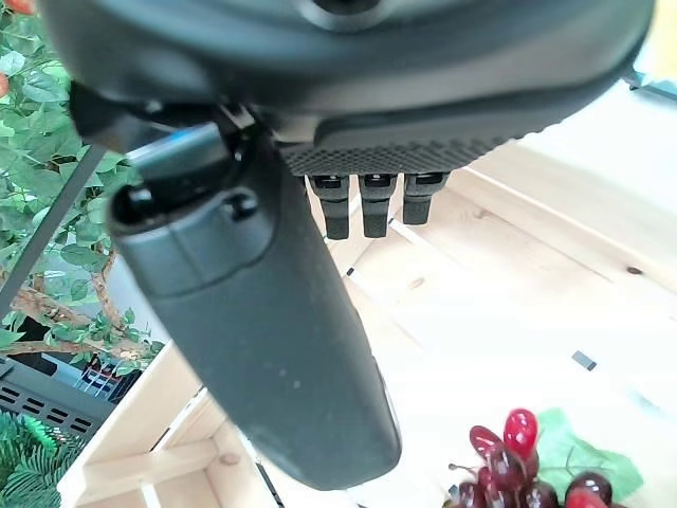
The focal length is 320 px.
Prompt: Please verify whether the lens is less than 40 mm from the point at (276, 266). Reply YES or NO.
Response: NO

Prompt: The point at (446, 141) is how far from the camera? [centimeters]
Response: Roughly 6.2 cm from the viewpoint.

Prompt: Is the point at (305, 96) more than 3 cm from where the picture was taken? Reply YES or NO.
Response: YES

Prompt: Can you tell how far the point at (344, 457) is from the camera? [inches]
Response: Close to 3.3 in.

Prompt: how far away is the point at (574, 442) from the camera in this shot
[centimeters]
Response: I'd estimate 16.6 cm.

